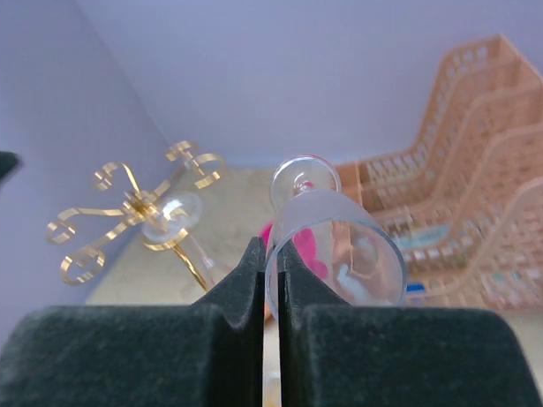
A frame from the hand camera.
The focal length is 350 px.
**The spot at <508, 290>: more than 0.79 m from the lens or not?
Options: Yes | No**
No

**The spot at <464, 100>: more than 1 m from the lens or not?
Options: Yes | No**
No

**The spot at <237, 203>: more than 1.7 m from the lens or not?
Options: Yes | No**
No

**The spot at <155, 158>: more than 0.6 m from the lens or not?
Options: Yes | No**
Yes

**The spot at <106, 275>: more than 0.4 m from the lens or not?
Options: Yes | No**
Yes

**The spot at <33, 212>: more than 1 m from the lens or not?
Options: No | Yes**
No

